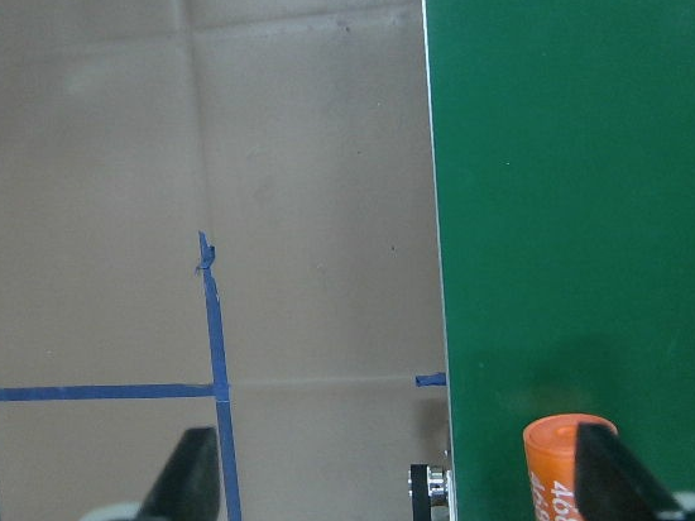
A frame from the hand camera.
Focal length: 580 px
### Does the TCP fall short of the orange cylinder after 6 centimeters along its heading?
yes

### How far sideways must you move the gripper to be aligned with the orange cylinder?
9.1 centimeters right

